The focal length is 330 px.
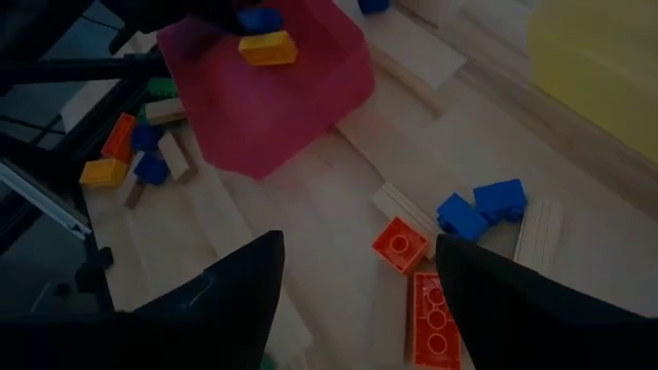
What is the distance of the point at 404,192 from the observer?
299 millimetres

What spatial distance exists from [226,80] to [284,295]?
0.289 m

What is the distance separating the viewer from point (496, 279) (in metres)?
0.074

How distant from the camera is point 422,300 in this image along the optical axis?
0.805ft

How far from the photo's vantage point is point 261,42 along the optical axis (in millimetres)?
384

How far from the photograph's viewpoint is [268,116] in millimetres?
390

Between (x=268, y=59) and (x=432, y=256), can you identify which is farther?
(x=268, y=59)

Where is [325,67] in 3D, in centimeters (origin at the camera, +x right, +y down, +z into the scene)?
(-0.9, -13.6, 38.2)

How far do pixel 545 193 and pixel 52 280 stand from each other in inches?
23.24

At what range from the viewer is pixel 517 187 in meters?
0.235

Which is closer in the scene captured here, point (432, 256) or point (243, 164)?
point (432, 256)

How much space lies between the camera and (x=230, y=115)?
0.415 metres

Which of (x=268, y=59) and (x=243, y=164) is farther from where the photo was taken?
(x=268, y=59)

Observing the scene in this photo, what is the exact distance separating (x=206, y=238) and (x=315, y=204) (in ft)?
0.443

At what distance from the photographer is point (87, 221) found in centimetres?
45.9

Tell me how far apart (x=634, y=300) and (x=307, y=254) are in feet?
0.792

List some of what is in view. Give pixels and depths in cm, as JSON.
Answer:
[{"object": "long red brick", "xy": [437, 318], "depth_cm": 23.8}, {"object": "small red brick", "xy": [402, 248], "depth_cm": 24.9}]

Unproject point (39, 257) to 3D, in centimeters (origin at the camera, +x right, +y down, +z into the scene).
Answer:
(-42.3, 10.2, 47.9)
